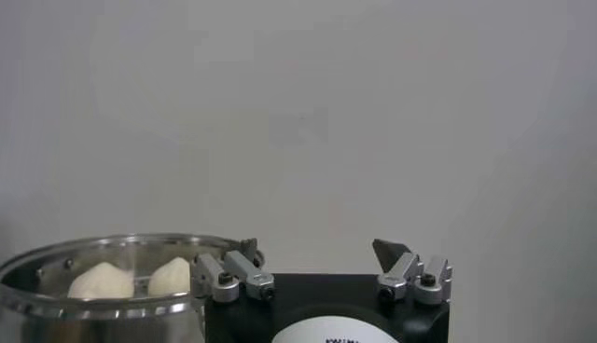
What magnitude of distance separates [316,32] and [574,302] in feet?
2.37

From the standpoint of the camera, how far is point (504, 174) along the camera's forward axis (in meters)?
0.57

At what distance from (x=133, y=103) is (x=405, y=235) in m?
0.69

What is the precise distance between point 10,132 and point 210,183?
57.2cm

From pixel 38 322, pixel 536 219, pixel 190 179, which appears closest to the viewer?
pixel 38 322

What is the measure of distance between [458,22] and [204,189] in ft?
2.07

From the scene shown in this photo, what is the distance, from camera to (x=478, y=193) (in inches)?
23.13

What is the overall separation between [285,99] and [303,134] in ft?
0.29

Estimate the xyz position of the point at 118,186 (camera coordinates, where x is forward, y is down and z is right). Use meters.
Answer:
(0.729, 0.034, -0.442)

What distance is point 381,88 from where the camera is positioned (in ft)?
2.01

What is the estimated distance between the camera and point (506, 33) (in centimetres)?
57.8

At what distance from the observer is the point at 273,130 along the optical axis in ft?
2.17

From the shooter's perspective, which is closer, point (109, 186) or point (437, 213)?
point (437, 213)

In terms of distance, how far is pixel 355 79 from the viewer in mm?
626

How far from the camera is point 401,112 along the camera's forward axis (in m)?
0.60

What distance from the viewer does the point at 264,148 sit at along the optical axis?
2.183 feet

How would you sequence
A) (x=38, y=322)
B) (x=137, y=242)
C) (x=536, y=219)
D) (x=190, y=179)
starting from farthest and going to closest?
(x=190, y=179) > (x=536, y=219) > (x=137, y=242) > (x=38, y=322)

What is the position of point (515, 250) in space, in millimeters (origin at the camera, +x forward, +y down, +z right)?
(579, 148, 408)

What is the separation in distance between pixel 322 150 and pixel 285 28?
28.0 cm

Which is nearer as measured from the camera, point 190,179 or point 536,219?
point 536,219

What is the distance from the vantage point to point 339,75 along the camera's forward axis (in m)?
0.63

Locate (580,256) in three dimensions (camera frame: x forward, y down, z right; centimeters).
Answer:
(56.2, 15.6, 51.7)
